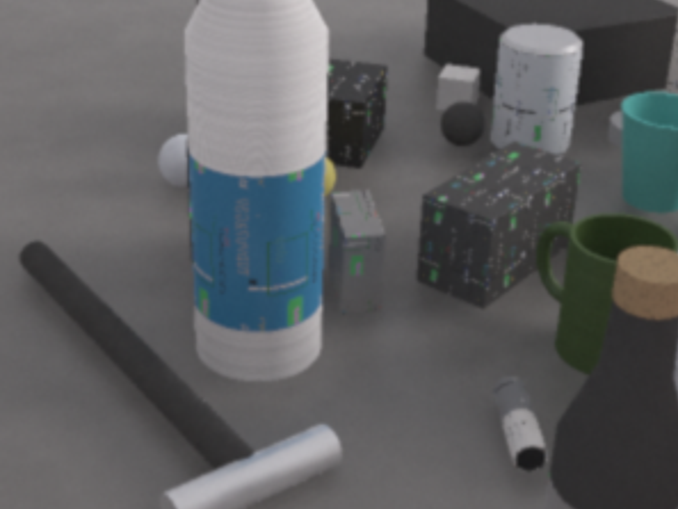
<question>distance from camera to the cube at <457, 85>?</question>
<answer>119.1 cm</answer>
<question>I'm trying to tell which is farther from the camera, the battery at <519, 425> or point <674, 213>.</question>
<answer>point <674, 213></answer>
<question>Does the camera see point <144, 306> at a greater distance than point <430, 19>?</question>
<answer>nope</answer>
